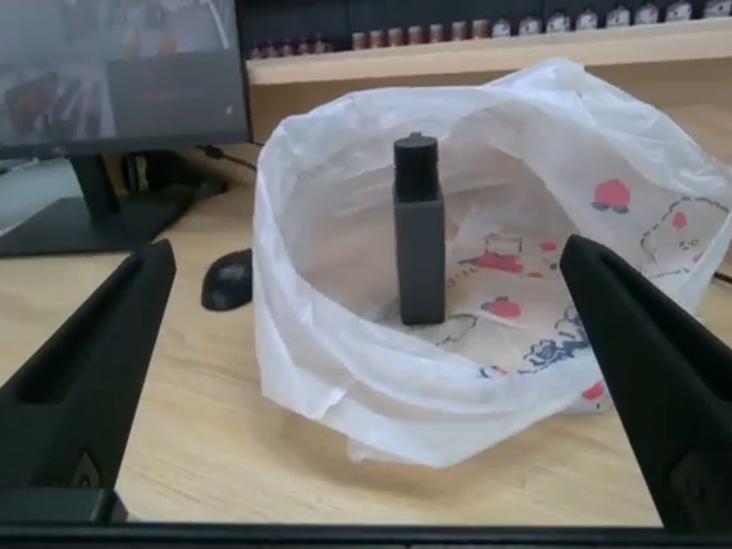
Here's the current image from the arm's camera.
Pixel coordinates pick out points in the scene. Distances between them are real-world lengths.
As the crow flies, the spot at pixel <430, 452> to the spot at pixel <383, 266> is 0.236 metres.
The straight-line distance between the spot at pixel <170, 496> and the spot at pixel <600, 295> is 0.263 metres.
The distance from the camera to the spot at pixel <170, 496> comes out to 0.277 metres.
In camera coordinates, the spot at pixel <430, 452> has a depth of 0.266 metres.
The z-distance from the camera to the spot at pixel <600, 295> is 0.112 metres.
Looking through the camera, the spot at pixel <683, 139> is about 0.361 metres away.
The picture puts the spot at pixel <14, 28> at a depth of 0.571 metres.
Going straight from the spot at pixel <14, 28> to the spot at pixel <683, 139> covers 0.709 metres.
